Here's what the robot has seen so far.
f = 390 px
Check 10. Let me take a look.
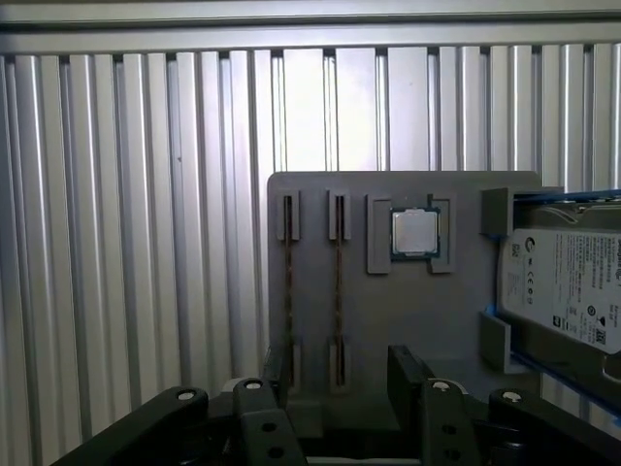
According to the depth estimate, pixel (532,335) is 9.5 inches from the camera.
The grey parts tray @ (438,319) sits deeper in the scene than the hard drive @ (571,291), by 3.2 inches.
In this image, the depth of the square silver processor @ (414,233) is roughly 10.8 inches.
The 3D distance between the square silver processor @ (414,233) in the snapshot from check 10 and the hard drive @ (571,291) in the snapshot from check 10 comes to 4.0 inches.
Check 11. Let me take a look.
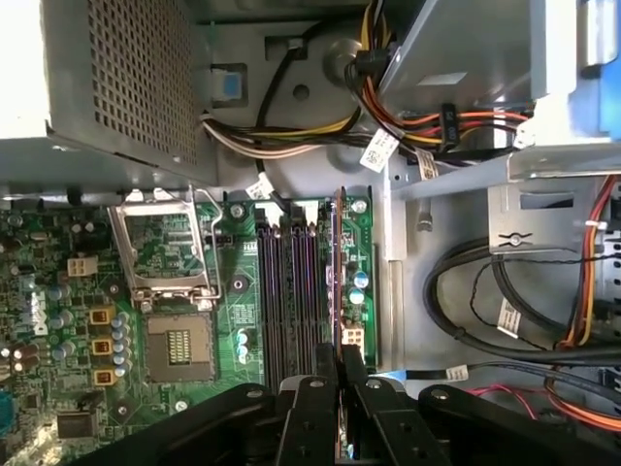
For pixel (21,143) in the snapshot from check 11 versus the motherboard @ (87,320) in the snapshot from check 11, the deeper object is the motherboard @ (87,320) in the snapshot from check 11.
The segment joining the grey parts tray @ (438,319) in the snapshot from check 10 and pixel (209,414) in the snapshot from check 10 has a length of 8.9 inches.
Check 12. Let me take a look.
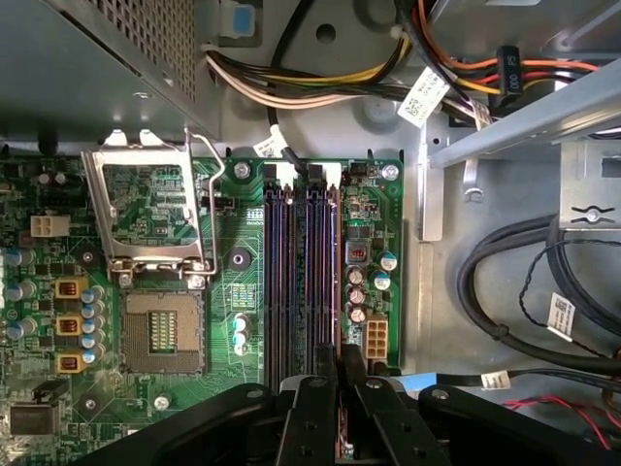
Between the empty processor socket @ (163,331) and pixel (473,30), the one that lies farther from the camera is the empty processor socket @ (163,331).
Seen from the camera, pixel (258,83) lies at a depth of 7.0 inches.
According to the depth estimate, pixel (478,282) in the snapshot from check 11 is 9.6 inches from the camera.
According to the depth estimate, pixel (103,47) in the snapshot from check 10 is 11.1 inches from the camera.
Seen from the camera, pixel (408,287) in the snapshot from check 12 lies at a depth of 7.9 inches.
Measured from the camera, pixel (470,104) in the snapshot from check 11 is 8.1 inches away.
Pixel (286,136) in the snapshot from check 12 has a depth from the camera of 7.7 inches.
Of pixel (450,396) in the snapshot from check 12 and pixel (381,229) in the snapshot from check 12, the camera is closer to pixel (450,396) in the snapshot from check 12.
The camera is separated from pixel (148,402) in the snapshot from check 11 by 9.2 inches.
